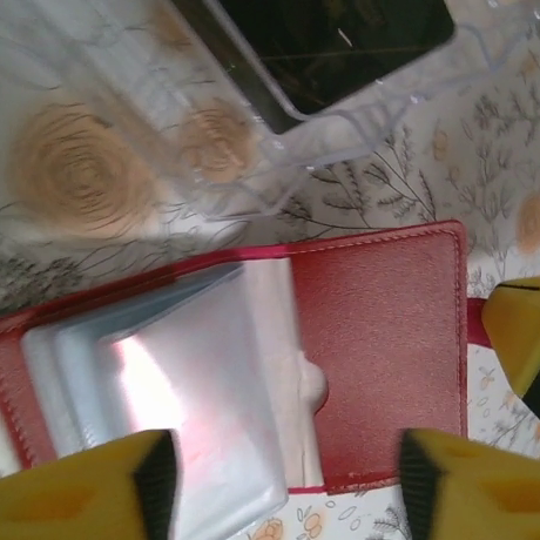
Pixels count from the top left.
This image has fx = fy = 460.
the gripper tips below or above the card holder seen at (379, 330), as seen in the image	below
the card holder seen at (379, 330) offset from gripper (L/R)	right 33 mm
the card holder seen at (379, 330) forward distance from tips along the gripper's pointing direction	65 mm
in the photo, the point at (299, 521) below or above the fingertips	below
